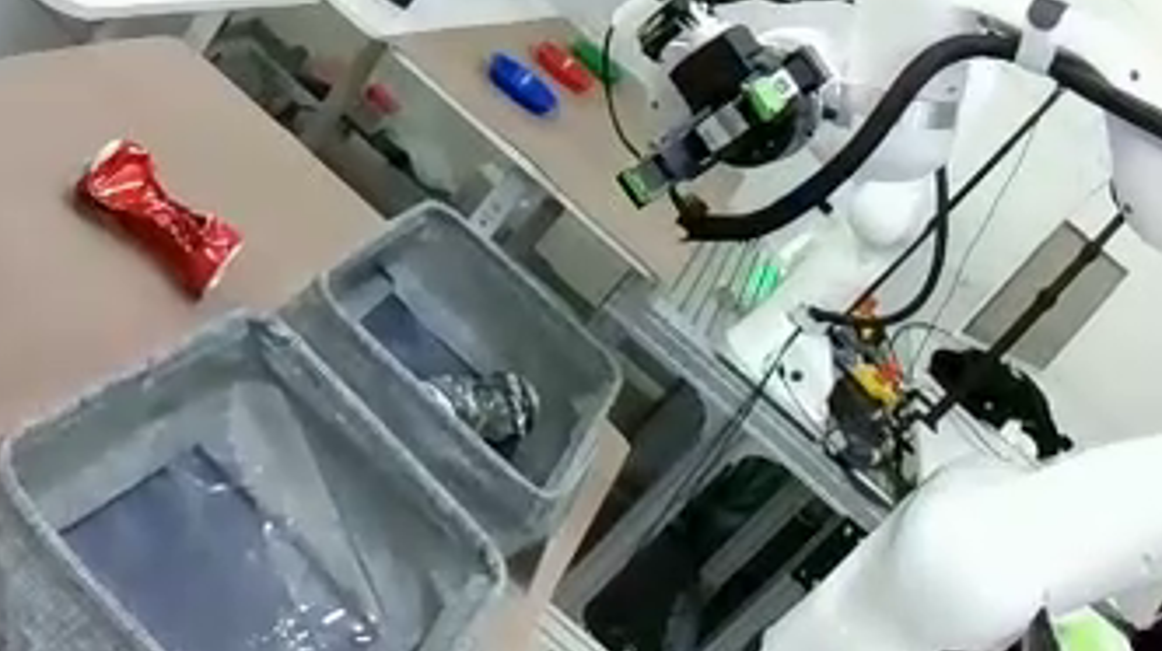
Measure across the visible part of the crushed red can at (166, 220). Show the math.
Physical size ≈ 12.0 cm
Edge pixels: (96, 160), (223, 270)
Apparent size = √((223 − 96)² + (270 − 160)²) = 168 px
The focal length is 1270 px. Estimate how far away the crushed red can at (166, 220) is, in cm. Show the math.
Distance = focal length × physical size / apparent size = 1270 × 12.0 / 168 = 90.7 cm
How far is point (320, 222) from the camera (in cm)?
109.7
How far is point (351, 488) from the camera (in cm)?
74.9
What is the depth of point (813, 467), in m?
2.139
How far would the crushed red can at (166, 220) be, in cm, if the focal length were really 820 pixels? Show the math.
Distance = focal length × physical size / apparent size = 820 × 12.0 / 168 = 58.6 cm
